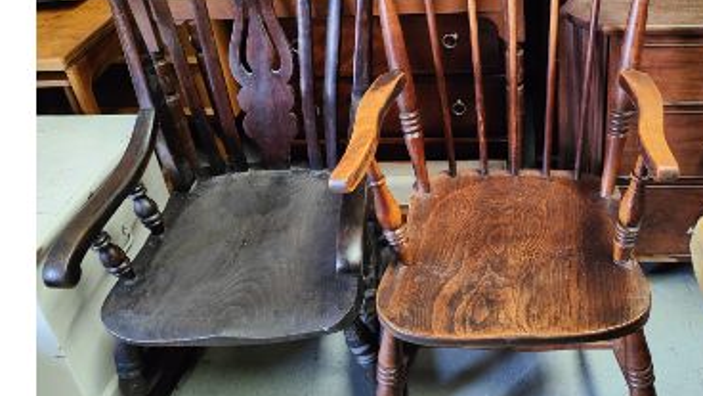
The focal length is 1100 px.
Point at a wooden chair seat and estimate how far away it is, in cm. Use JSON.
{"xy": [511, 264], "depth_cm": 182.5}
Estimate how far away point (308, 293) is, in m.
1.840
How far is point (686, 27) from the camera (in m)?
1.962
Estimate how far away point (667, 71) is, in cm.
203.2
